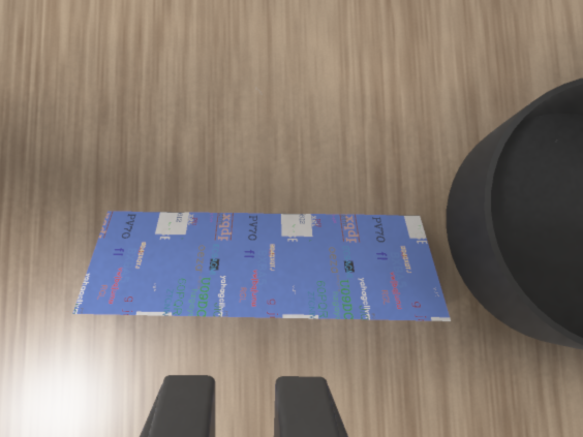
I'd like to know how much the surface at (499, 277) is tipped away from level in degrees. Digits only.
89
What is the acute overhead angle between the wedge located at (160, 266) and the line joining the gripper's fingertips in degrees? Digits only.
0
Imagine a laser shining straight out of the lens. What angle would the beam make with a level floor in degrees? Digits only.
82
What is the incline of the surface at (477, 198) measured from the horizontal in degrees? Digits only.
90
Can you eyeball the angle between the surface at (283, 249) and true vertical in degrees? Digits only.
51
